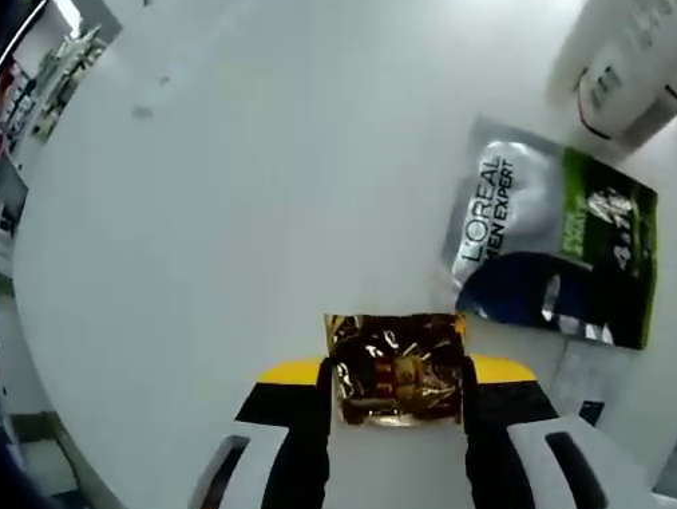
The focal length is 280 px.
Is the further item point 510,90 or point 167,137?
point 167,137

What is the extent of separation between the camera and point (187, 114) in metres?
0.20

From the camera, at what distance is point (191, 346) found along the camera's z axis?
0.16 m

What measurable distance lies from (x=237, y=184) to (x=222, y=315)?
82 millimetres

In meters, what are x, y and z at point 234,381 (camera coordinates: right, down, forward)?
(-0.063, 0.074, 0.147)

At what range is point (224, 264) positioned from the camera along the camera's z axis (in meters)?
0.16

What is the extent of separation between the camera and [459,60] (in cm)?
15.8

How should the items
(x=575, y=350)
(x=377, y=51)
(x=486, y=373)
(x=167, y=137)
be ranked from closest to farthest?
1. (x=486, y=373)
2. (x=575, y=350)
3. (x=377, y=51)
4. (x=167, y=137)

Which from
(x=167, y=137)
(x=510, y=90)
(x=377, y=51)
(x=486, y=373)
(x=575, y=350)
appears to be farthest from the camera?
(x=167, y=137)

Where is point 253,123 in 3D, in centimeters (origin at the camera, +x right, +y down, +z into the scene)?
(-6.4, -9.0, 18.1)

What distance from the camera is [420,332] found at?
122mm

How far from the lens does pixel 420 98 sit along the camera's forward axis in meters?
0.16

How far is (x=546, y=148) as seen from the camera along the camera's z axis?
0.13 meters

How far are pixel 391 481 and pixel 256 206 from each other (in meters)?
0.18

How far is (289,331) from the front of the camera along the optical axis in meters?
0.15

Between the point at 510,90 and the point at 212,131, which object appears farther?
the point at 212,131

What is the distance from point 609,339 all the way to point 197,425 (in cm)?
26.1

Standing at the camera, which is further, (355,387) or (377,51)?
(377,51)

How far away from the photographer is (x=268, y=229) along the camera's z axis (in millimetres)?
160

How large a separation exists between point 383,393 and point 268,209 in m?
0.12

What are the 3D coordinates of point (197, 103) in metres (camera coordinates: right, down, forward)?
(-0.131, -0.128, 0.203)

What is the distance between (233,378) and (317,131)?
0.16 m
